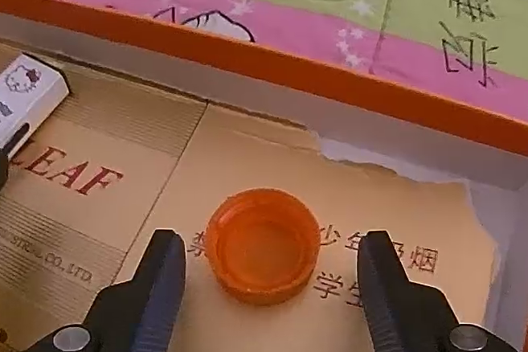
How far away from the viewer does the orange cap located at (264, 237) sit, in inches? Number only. 5.3
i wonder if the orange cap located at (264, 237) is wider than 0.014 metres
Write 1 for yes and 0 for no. 1
